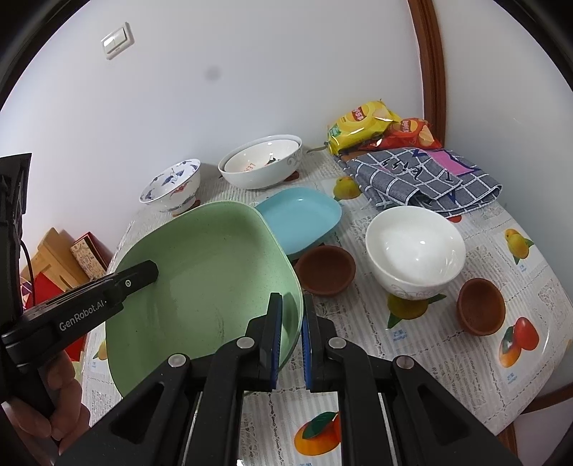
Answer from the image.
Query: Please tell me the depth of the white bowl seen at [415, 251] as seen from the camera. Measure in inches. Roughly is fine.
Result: 10 inches
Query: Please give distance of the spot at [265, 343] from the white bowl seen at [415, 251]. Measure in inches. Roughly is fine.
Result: 10 inches
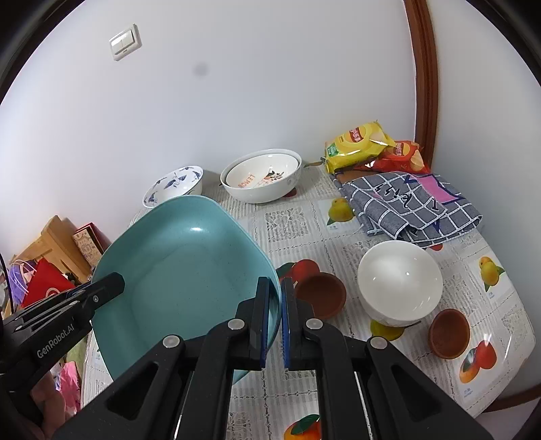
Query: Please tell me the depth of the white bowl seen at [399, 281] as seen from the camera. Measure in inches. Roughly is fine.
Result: 11 inches
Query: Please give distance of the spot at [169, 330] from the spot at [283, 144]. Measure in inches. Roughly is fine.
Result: 21 inches
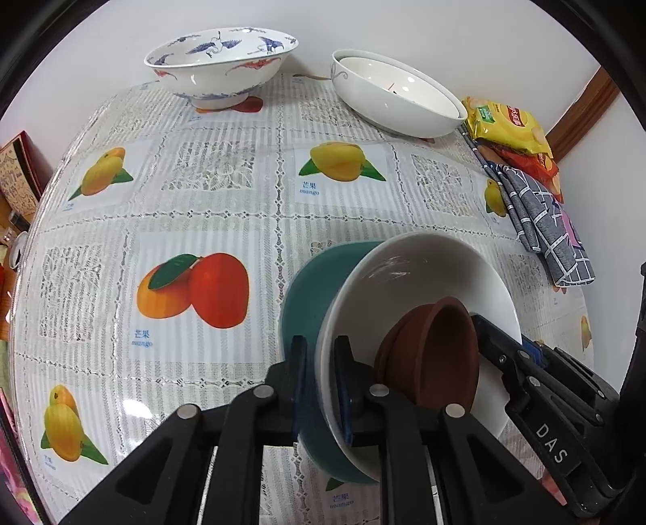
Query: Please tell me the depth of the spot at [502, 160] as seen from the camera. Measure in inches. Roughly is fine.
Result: 13 inches
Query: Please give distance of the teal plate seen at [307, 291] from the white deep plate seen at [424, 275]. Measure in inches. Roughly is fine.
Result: 3 inches
